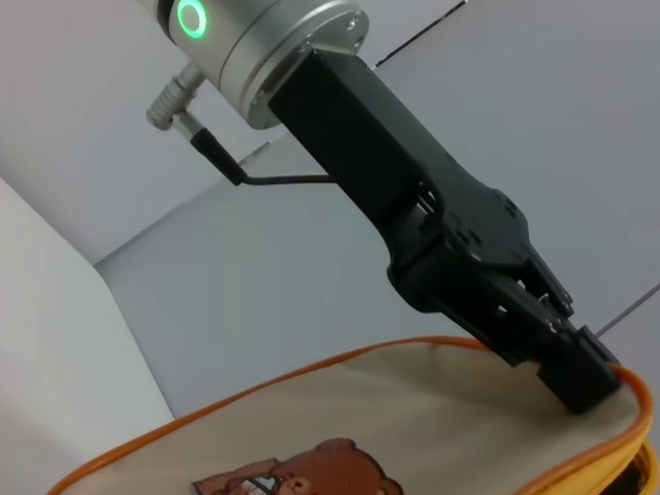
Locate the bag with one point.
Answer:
(359, 431)

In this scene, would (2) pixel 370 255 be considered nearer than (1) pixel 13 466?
No

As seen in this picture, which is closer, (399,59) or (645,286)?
(645,286)

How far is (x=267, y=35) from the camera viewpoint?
0.205 m

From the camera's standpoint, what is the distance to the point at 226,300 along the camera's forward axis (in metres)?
0.732

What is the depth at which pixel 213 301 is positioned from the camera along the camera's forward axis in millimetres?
738

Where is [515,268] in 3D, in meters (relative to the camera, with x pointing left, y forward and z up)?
(-0.051, 0.207, -0.006)

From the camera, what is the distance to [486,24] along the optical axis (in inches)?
32.03

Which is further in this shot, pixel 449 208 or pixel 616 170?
pixel 616 170

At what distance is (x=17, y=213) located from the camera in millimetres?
677

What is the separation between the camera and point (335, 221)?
0.736 metres

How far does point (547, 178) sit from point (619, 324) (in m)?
0.158

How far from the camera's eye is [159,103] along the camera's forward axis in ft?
0.802

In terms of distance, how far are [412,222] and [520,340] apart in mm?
44

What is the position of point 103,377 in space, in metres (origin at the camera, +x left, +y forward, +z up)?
(0.172, 0.591, -0.099)

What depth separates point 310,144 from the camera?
211 mm

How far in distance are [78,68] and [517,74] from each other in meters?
0.412

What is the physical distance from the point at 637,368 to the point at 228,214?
429 mm
